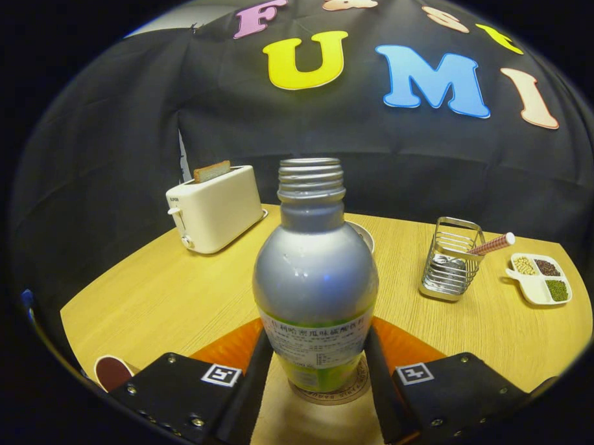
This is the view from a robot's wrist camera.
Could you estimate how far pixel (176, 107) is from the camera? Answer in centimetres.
80.3 centimetres

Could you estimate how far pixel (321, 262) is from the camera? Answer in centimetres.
8.0 centimetres

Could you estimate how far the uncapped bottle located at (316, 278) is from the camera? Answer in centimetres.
7.8 centimetres

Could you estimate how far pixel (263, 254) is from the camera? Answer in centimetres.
9.4 centimetres

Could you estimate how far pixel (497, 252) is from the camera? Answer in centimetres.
27.9 centimetres

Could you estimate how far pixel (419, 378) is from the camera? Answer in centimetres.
5.1 centimetres

